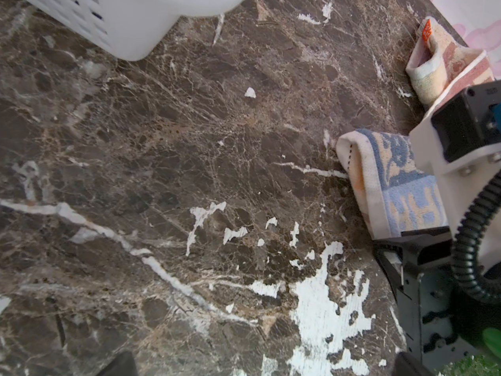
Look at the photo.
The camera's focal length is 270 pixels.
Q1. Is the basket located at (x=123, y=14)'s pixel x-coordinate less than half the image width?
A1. yes

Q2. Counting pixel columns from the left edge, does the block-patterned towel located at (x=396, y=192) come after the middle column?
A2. yes

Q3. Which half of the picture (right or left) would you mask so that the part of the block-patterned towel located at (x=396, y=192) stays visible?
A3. left

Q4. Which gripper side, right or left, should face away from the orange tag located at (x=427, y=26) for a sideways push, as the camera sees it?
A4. left

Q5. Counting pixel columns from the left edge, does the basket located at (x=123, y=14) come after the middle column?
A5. no

